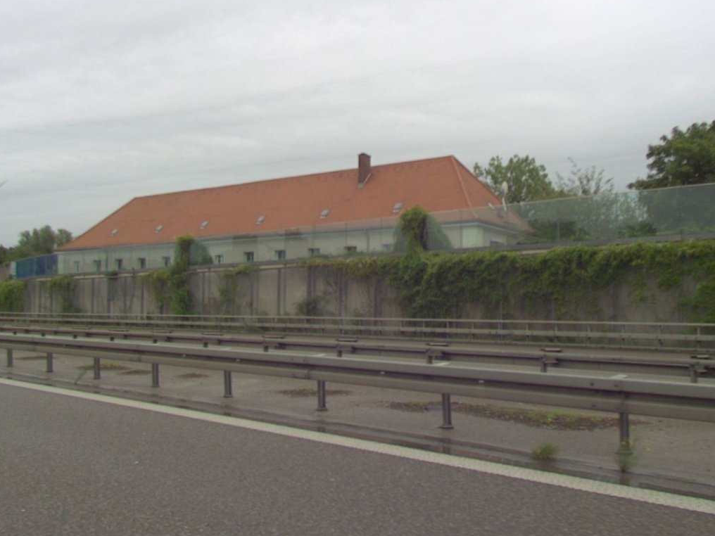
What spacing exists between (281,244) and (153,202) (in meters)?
22.0

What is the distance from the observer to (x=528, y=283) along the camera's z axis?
30.4m

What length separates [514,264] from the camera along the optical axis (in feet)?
99.6

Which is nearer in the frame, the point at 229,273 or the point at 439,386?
the point at 439,386

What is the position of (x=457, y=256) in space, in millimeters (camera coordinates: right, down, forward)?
(4703, -515, 32816)

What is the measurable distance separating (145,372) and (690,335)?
1890 cm

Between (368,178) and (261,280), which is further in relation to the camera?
(368,178)

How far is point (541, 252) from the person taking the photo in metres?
30.3

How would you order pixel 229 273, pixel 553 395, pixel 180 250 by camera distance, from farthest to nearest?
pixel 180 250 → pixel 229 273 → pixel 553 395

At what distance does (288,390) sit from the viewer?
11.2 metres

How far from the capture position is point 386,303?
118ft

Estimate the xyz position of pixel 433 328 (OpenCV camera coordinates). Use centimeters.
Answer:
(357, 279, 3310)

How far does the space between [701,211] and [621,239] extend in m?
10.1

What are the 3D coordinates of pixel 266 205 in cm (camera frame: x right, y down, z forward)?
(-740, -486, 5713)

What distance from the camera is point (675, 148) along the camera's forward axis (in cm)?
3318

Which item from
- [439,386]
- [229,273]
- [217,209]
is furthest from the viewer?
[217,209]

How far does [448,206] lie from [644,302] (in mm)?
20201

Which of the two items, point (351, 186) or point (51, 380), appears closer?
point (51, 380)

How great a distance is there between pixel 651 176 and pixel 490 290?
12675 millimetres

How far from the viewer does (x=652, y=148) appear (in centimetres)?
3518

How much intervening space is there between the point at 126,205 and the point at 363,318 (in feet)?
138

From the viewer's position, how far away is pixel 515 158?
70266mm

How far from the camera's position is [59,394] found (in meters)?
10.9
